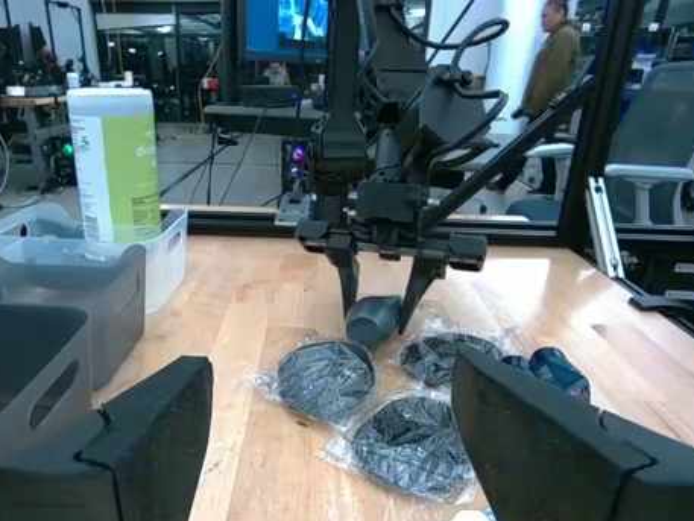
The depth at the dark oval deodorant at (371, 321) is 44 centimetres.
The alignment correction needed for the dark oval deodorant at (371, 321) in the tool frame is 7 centimetres right and 13 centimetres down.
